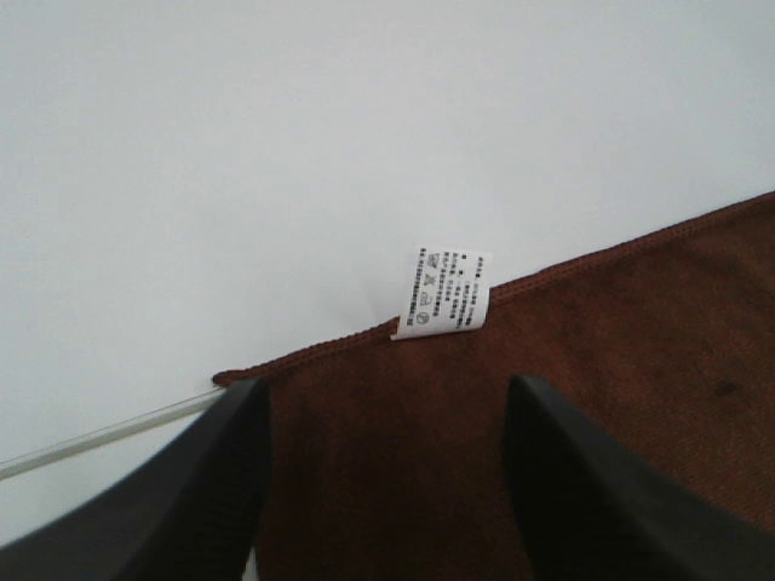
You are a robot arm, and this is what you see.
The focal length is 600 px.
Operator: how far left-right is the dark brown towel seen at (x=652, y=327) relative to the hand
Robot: 9.3 cm to the right
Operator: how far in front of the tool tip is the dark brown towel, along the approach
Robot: Around 8.3 cm
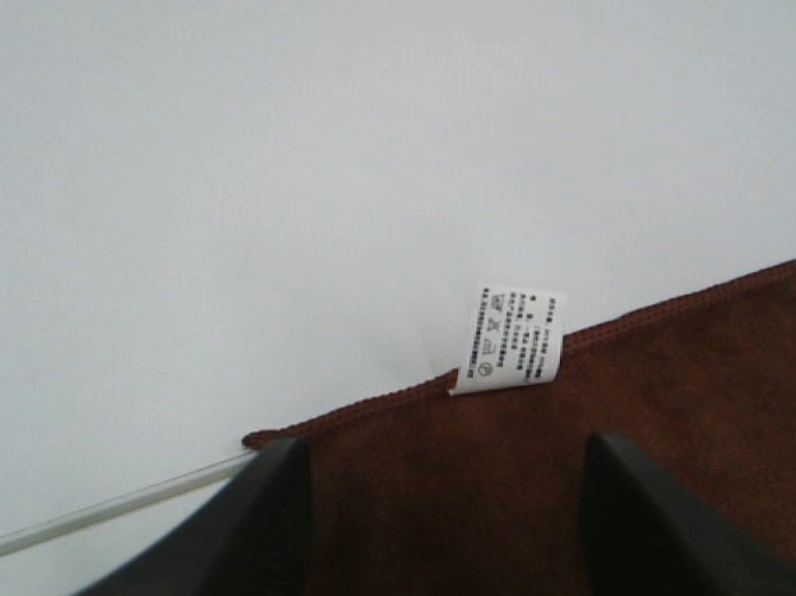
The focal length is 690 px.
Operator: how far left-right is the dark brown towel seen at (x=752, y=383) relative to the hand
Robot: 9.2 cm to the right
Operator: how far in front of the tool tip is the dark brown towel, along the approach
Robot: Around 8.1 cm
